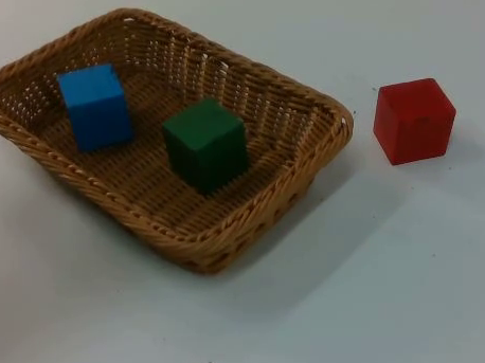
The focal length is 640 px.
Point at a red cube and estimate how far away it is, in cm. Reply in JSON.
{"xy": [414, 120], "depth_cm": 52.4}
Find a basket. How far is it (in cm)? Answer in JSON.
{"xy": [222, 250], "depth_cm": 46.0}
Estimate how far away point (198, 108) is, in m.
0.526
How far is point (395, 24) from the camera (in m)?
0.704
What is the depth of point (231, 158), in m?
0.524
